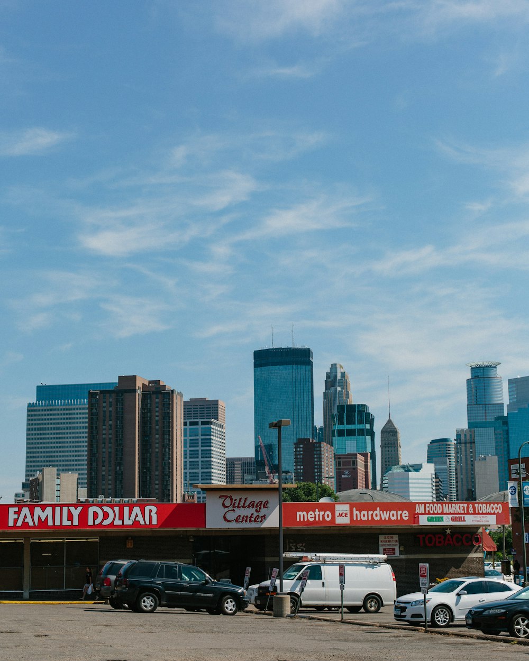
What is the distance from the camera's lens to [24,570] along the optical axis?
1586 inches

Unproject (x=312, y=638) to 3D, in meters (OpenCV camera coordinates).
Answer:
(1.20, 7.64, 21.66)

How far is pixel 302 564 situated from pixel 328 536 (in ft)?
29.3

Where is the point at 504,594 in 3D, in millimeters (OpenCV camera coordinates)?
(7531, 8276, 27375)

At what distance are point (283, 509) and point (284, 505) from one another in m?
0.23

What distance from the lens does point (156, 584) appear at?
96.1ft

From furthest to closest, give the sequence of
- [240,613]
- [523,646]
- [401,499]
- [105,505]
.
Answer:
[401,499]
[105,505]
[240,613]
[523,646]

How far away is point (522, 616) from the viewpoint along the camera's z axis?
72.0ft

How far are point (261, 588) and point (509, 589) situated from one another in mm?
10048

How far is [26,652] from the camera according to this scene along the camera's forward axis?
1662cm

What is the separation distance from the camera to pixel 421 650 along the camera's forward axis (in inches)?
754

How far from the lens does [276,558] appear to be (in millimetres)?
41219

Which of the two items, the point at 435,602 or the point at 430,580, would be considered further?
the point at 430,580

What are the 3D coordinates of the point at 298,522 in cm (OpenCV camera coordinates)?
(159, 893, 4072)

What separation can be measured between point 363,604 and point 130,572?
9570mm

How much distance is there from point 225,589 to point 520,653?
538 inches

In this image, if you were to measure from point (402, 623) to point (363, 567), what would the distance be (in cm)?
624

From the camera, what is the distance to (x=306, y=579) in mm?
32594

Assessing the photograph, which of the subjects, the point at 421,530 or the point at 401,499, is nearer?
the point at 421,530

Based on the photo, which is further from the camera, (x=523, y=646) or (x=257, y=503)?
(x=257, y=503)

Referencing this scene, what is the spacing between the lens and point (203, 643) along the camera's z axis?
19.6 meters

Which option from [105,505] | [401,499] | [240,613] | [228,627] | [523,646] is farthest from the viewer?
[401,499]

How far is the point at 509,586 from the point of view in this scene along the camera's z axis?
91.0 ft
